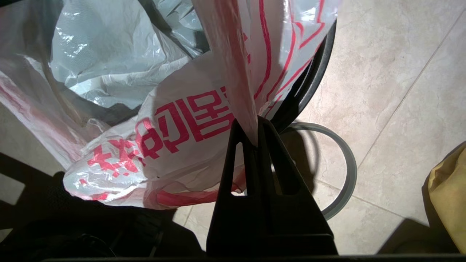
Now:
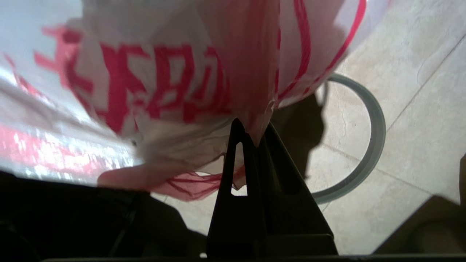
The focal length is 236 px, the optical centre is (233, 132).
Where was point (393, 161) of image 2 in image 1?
[367, 190]
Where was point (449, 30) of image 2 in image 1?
[393, 93]
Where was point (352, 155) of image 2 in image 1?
[334, 186]
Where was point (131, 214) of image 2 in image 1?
[160, 235]
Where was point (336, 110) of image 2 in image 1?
[317, 151]
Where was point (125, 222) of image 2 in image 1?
[156, 241]
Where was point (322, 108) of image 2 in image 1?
[307, 150]
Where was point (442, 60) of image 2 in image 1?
[392, 114]
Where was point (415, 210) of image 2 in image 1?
[393, 232]
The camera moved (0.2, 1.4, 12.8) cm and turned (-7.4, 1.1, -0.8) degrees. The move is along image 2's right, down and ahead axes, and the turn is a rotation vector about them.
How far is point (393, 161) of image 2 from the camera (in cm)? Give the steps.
In image 1: (367, 190)
Lens distortion: small
With the camera's turn undone = (367, 190) rotated by (7.4, -1.1, 0.8) degrees = (357, 160)
Shift in x = 357 − 393 = -36 px
Pixels from centre = 357 − 233 = 124 px
Depth = (focal length × move right − pixels from centre × move ahead) ÷ shift = (236 × 0.2 − 124 × 12.8) ÷ (-36) = (47.2 − 1587.2) ÷ (-36) = -1540 ÷ (-36) = 42.8 cm
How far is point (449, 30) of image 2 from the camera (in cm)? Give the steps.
In image 1: (393, 93)
Lens distortion: small
With the camera's turn undone = (393, 93) rotated by (7.4, -1.1, 0.8) degrees = (392, 64)
Shift in x = 392 − 449 = -57 px
Pixels from centre = 392 − 233 = 159 px
Depth = (focal length × move right − pixels from centre × move ahead) ÷ shift = (236 × 0.2 − 159 × 12.8) ÷ (-57) = (47.2 − 2035.2) ÷ (-57) = -1988 ÷ (-57) = 34.9 cm
